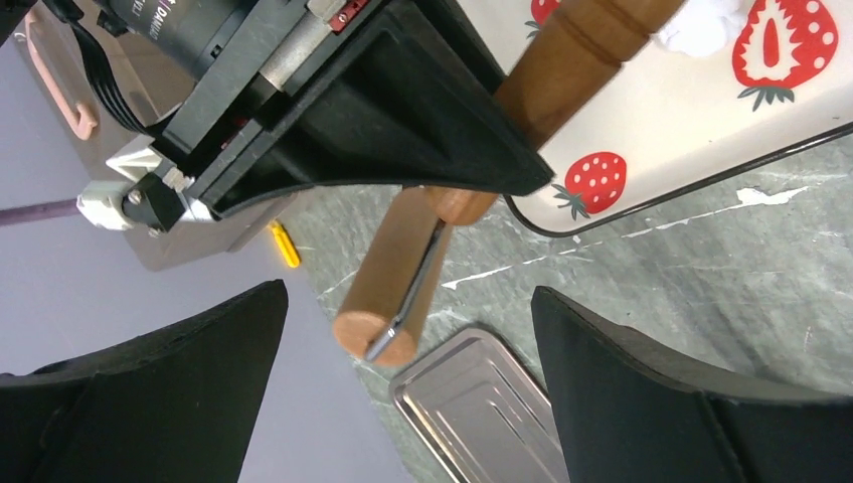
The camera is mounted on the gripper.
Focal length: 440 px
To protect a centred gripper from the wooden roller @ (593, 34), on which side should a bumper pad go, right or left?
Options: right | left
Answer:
right
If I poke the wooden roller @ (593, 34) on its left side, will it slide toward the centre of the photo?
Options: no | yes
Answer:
no
